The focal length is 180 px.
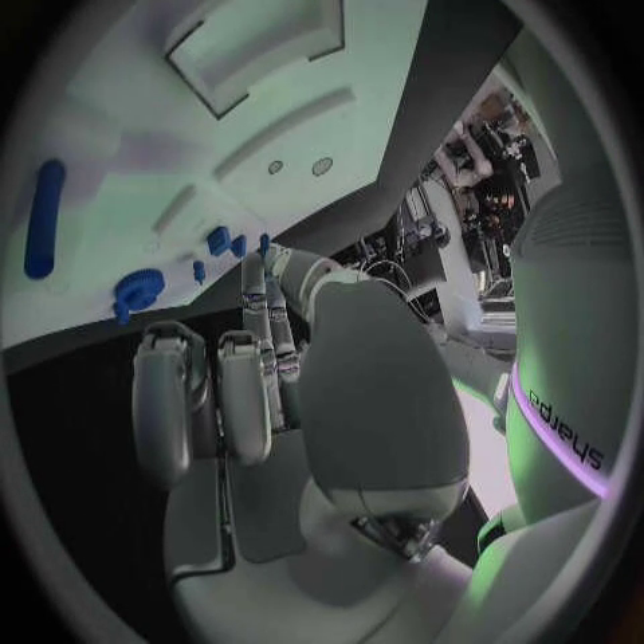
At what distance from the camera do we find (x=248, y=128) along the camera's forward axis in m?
0.087

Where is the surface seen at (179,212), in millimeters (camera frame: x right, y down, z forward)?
(-116, -72, 113)

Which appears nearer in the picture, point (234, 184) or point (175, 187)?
point (175, 187)

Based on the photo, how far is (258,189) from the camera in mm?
145

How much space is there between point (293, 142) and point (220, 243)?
0.340 feet

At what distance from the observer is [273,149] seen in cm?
10.9

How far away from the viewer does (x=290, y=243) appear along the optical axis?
13.07 inches

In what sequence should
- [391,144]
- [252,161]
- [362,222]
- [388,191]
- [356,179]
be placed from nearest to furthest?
[252,161]
[391,144]
[356,179]
[388,191]
[362,222]

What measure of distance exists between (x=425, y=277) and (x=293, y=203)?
4.863 ft

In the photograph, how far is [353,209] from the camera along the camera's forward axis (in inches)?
12.82

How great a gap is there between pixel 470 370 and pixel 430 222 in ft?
4.037

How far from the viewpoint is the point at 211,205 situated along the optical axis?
0.431 ft

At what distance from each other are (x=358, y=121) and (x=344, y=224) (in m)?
0.270

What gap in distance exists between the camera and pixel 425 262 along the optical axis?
1322 mm

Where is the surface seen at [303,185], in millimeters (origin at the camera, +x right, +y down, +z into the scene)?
(-16, -117, 174)

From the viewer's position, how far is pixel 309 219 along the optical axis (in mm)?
276

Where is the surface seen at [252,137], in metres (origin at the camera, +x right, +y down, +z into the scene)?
(-0.045, -0.100, 0.094)

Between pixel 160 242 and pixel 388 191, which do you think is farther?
pixel 388 191

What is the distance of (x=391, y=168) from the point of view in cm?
22.2

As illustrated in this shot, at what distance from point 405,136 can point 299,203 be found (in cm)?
14.9

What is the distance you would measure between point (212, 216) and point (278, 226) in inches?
4.34

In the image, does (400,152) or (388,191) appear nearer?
(400,152)

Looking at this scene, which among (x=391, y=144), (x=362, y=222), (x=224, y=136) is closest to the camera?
(x=224, y=136)
